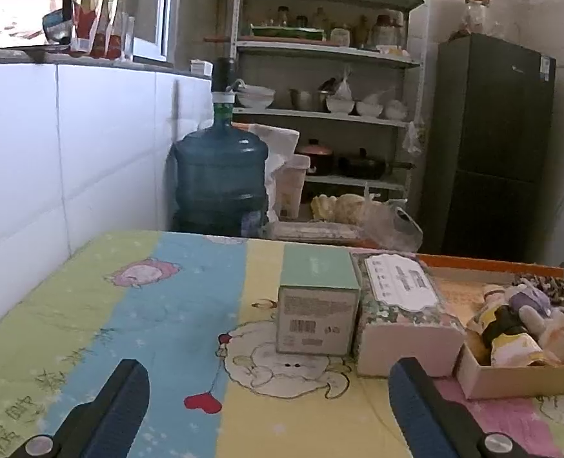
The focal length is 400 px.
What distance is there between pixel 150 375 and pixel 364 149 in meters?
2.087

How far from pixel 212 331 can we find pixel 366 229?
0.918 m

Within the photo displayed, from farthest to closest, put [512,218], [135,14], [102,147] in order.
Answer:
1. [512,218]
2. [135,14]
3. [102,147]

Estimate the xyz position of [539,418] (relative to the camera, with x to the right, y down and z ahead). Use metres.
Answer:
(0.211, 0.148, 0.243)

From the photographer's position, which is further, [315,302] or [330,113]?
[330,113]

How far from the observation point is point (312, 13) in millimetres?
2080

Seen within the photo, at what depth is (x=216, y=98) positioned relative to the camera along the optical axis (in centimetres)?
104.3

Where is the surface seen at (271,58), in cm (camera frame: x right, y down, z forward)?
(-5.3, -98.6, 213.7)

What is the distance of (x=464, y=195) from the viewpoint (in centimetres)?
190.5

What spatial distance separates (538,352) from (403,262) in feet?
0.529

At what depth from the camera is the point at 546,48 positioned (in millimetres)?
1878

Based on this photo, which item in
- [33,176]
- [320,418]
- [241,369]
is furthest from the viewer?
[33,176]

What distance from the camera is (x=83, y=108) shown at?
1.716 ft

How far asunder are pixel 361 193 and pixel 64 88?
6.148 feet

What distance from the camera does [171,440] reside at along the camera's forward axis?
22.6 centimetres

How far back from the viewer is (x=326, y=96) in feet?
6.610

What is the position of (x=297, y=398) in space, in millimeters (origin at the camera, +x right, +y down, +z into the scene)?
(12, 125, 275)

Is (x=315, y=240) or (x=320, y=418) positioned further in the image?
(x=315, y=240)

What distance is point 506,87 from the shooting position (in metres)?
1.695

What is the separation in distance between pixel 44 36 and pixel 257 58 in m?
1.936

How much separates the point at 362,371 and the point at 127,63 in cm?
67.8

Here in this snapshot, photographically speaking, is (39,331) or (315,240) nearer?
(39,331)

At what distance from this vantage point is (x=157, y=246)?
20.82 inches
